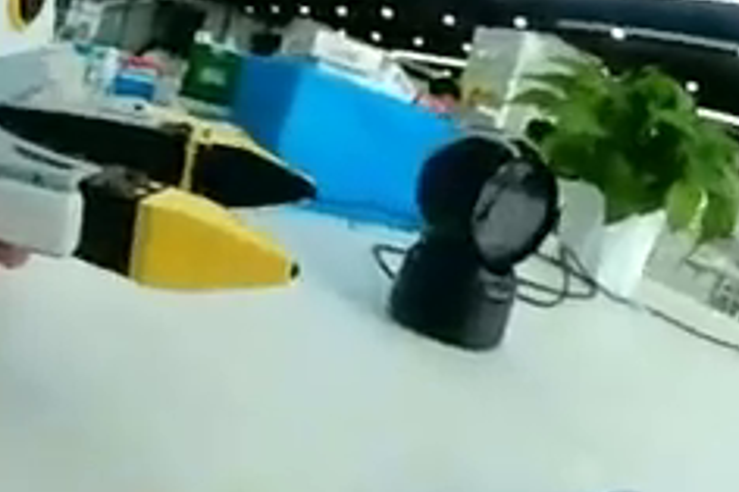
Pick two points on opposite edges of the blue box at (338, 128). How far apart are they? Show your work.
Actual span ≈ 11.9 cm
Edge pixels: (316, 184), (358, 82)
Span in pixels = √((358 - 316)² + (184 - 82)²) = 110 px
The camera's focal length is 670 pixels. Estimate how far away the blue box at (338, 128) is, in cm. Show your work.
Depth = focal length · actual span / span in pixels = 670 · 11.9 / 110 = 72.5 cm
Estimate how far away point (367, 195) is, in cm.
76.2
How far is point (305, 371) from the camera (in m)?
0.307
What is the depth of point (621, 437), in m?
0.339
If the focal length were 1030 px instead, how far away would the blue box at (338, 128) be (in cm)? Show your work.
Depth = focal length · actual span / span in pixels = 1030 · 11.9 / 110 = 111.4 cm
